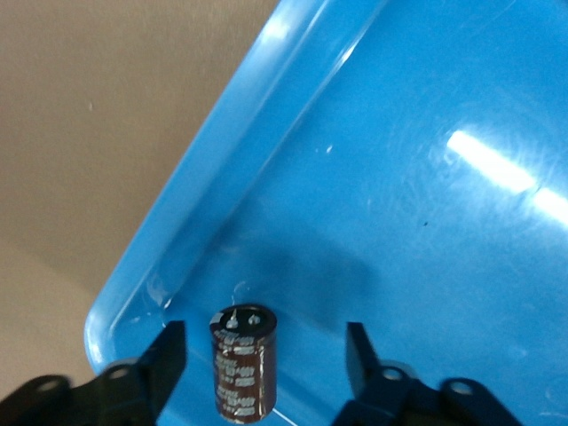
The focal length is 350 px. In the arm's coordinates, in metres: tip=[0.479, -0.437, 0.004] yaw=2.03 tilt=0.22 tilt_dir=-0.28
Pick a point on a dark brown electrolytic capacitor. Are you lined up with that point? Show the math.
Dark brown electrolytic capacitor: pixel (242, 362)
Spot straight below the gripper: (265, 346)
Offset right in the image ≈ -0.003 m
Offset up in the image ≈ 0.013 m, ignoring height (the point only appears below the landing spot because of the viewpoint)
Image right, in the arm's axes = (cos(yaw), sin(yaw)) = (cos(2.03), sin(2.03)) = (-0.443, 0.896)
Image up, in the arm's axes = (-sin(yaw), cos(yaw)) = (-0.896, -0.443)
Move = offset right × image right + offset up × image up = -0.003 × (-0.443, 0.896) + 0.013 × (-0.896, -0.443) = (-0.010, -0.008) m
Target = tip + move = (0.479, -0.437) + (-0.010, -0.008) = (0.469, -0.445) m
Distance to move = √((-0.010)² + (-0.008)²) = 0.013 m
Lined up (within 0.02 m)? 0.013 < 0.02, so yes
